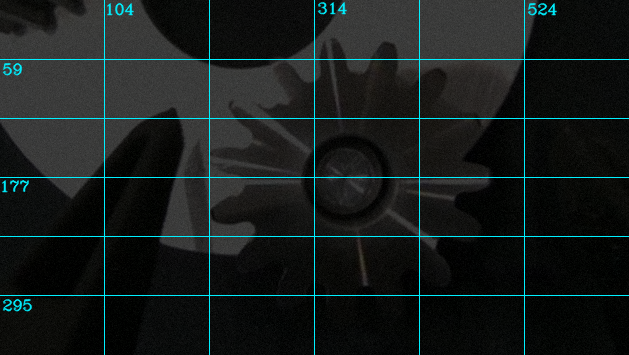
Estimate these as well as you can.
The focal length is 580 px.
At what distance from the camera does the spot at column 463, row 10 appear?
131 millimeters
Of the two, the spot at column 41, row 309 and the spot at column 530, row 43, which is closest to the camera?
the spot at column 41, row 309
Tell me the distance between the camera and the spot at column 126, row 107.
134 millimeters
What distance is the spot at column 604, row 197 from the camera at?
100 millimeters
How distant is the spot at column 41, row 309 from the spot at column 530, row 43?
119 millimeters
